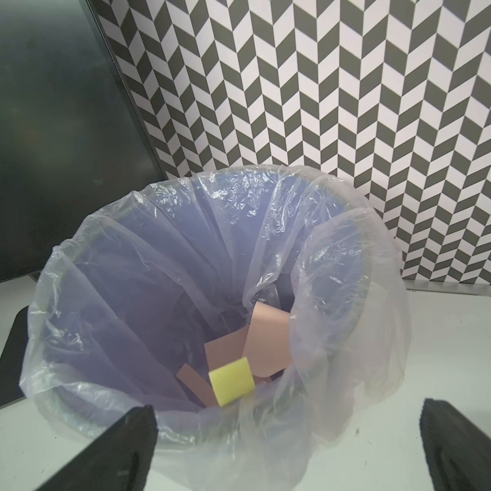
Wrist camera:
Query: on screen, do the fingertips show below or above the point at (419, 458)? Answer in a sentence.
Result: The fingertips appear above the point at (419, 458) in the image.
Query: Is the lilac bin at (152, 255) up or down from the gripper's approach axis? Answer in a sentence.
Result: In the end effector's frame, pointing straight at the lilac bin at (152, 255) requires the gripper to move down.
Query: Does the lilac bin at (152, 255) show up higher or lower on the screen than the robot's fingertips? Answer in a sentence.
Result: In the picture, the lilac bin at (152, 255) appears higher than the robot's fingertips.
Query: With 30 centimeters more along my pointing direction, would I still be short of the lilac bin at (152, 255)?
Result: No.
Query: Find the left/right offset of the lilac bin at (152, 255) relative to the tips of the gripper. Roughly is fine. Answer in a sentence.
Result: Compared with the fingertips, the lilac bin at (152, 255) sits off to the side by 12 centimeters left.
